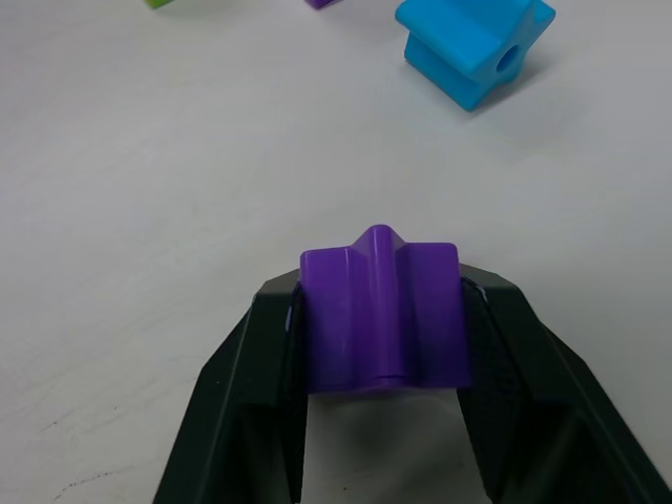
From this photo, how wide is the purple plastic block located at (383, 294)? approximately 3.0 centimetres
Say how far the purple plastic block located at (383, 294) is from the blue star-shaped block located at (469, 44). approximately 7.6 centimetres
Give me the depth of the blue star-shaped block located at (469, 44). approximately 10.8 centimetres
